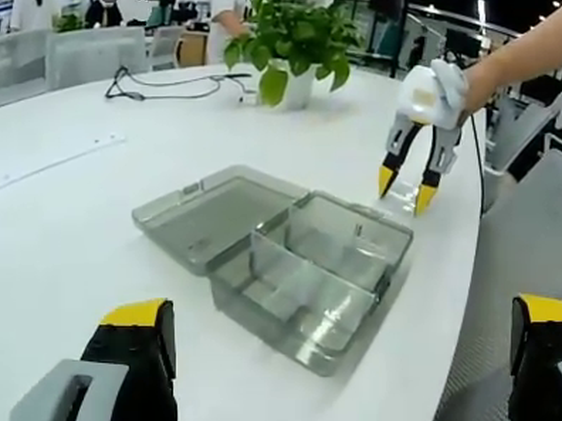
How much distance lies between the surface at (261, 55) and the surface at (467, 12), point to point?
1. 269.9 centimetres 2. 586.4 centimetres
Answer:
2
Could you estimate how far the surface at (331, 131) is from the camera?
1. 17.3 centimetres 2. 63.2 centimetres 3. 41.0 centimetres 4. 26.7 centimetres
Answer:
2
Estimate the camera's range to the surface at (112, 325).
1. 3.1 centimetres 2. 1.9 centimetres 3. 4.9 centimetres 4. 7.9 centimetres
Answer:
4
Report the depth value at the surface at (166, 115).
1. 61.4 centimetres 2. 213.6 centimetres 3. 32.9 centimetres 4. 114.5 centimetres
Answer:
1
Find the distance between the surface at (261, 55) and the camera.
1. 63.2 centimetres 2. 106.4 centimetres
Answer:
1
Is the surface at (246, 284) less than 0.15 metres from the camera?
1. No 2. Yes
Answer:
1
